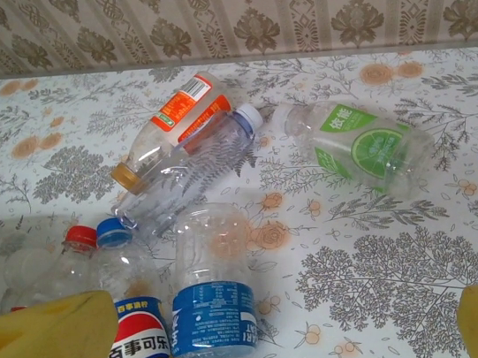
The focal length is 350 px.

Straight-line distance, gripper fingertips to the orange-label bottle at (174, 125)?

Approx. 12.4in

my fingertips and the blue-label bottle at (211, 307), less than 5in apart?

No

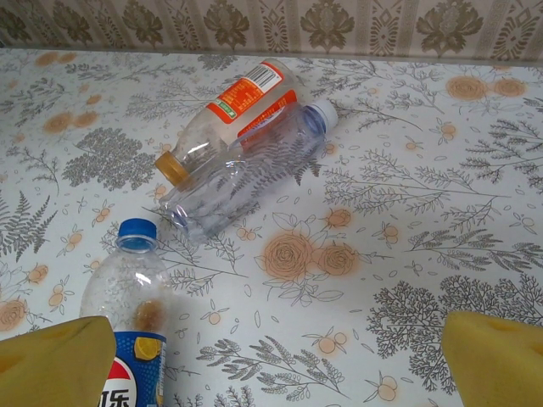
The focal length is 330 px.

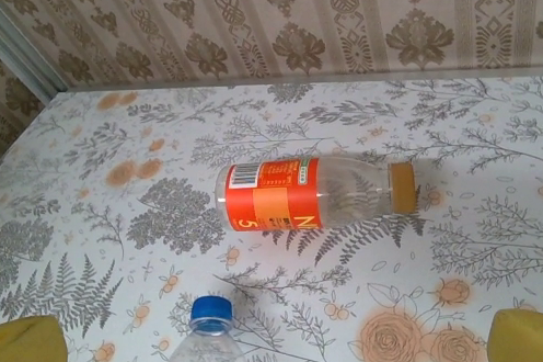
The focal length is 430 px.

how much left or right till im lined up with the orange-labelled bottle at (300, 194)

Right 0.9in

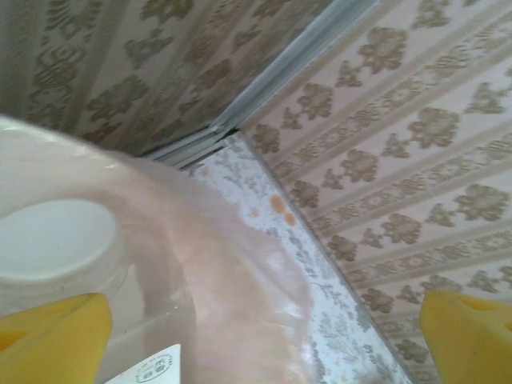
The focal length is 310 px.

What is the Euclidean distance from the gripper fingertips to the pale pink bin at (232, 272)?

Approx. 1.9in

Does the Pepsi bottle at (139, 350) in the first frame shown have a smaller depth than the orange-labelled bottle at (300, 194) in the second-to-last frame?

Yes

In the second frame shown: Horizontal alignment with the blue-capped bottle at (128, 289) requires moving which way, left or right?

Left

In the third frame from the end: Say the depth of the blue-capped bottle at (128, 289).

Approx. 9.4in

